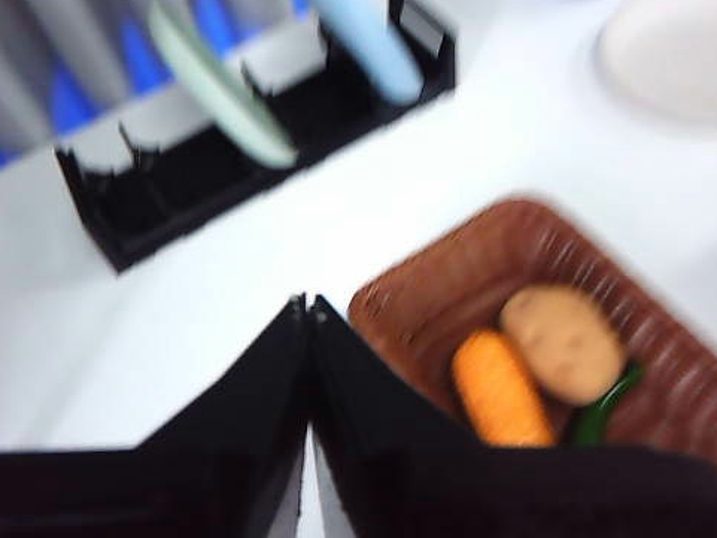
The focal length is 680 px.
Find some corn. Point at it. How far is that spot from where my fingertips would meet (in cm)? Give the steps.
Where the fingertips would meet: at (308, 318), depth ~ 13.3 cm
Corn: at (498, 389), depth ~ 46.7 cm
Forward = object depth - fingertip depth = 46.7 - 13.3 = 33.4 cm
Right of the fingertips ~ 13.1 cm
Down from the fingertips ~ 11.6 cm
Total distance = sqrt(forward**2 + right**2 + down**2) = sqrt(33.4**2 + 13.1**2 + 11.6**2) = 37.7 cm
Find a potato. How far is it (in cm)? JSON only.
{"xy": [561, 339], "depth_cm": 46.9}
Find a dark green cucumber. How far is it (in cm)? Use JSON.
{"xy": [605, 401], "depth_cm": 47.4}
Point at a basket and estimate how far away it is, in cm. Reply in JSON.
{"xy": [453, 252], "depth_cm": 54.8}
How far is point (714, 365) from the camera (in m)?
0.446
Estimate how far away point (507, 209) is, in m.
0.550
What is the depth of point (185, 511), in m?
0.052
